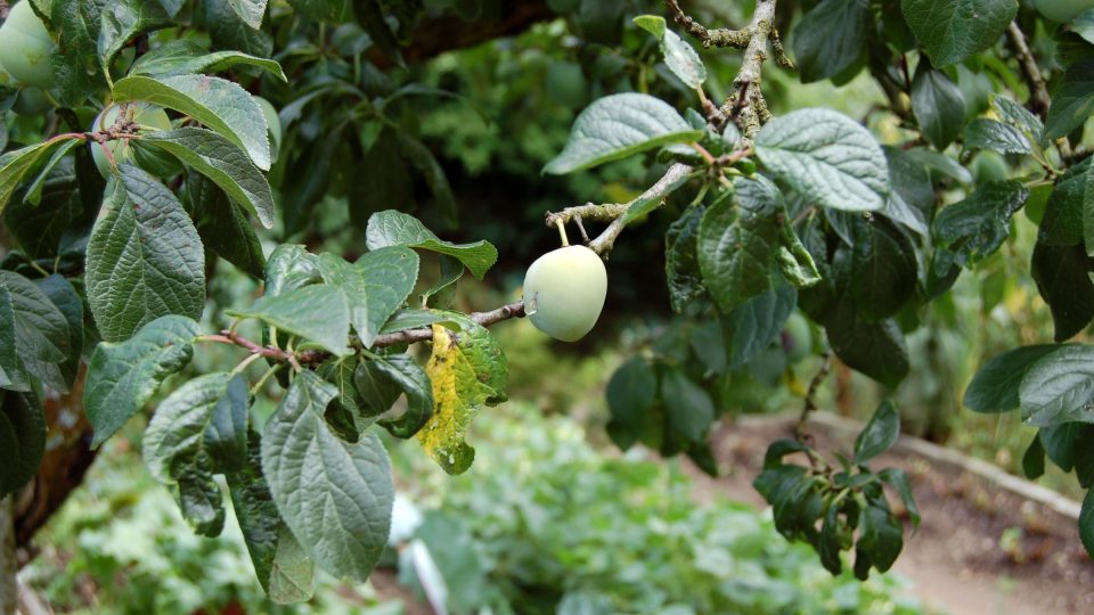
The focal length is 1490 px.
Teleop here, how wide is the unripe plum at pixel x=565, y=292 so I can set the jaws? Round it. Approximately 0.03 m.
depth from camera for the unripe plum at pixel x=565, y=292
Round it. Approximately 0.57 m.
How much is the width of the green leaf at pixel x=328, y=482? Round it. Approximately 0.04 m.
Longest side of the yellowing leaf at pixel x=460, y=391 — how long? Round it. Approximately 0.06 m.
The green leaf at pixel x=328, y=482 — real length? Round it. Approximately 0.07 m.
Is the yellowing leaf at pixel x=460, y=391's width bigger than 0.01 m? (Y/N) Y.
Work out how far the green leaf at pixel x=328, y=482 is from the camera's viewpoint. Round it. Approximately 0.52 m.
